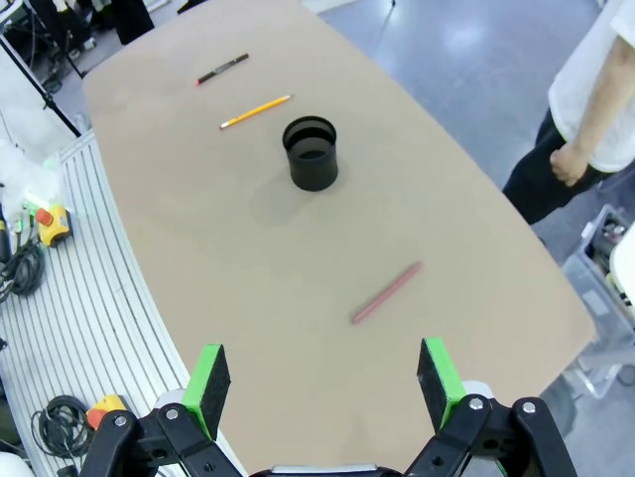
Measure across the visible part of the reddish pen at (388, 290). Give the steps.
Physical size ≈ 14.3 cm
Edge pixels: (352, 323), (422, 262)
Size in the image = √((422 - 352)² + (323 - 262)²) = 93 px
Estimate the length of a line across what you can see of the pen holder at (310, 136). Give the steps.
Physical size ≈ 12.1 cm
Edge pixels: (308, 116), (312, 190)
Size in the image = √((312 - 308)² + (190 - 116)²) = 74 px
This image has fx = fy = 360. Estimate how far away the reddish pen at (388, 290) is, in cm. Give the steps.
Depth = focal length × physical size / size in the image = 360 × 14.3 / 93 = 55.4 cm
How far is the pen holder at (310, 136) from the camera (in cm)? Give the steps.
Depth = focal length × physical size / size in the image = 360 × 12.1 / 74 = 58.9 cm
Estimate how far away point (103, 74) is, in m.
0.76
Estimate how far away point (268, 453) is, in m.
0.47
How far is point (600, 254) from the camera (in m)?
1.25
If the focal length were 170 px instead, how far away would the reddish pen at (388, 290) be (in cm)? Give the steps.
Depth = focal length × physical size / size in the image = 170 × 14.3 / 93 = 26.1 cm
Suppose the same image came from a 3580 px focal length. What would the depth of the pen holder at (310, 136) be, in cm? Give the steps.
Depth = focal length × physical size / size in the image = 3580 × 12.1 / 74 = 585.4 cm
